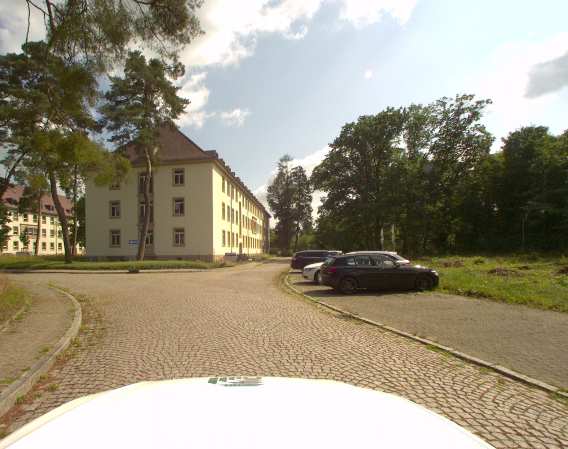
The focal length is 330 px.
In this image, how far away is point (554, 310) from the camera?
8.96 metres

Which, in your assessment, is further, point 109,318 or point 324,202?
point 324,202

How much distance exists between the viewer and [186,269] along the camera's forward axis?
27.0 m

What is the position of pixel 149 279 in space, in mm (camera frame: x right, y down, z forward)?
(-7178, 2891, 16493)

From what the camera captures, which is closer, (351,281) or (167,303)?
(167,303)

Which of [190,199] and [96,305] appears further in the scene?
[190,199]

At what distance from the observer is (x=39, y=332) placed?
5301mm

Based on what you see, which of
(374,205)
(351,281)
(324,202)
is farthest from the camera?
(324,202)

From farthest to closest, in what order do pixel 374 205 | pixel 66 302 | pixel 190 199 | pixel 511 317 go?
1. pixel 374 205
2. pixel 190 199
3. pixel 66 302
4. pixel 511 317

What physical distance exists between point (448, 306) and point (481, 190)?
52973 millimetres

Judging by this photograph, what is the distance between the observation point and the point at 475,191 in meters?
57.2

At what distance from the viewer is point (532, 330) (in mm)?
7027

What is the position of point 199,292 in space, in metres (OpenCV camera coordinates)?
(-3.18, 2.46, 11.75)

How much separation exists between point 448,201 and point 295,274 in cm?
4428

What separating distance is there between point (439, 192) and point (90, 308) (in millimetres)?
52865

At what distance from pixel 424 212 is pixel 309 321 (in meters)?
43.5

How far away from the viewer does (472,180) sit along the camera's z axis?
56.6 meters

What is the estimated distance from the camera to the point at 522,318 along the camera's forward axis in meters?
8.13

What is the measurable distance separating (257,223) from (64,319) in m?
68.8

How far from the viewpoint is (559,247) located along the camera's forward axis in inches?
1925

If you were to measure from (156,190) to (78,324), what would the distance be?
1350 inches

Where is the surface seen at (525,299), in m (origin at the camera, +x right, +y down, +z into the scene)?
(6.43, 2.07, 10.12)

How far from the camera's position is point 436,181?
5222cm
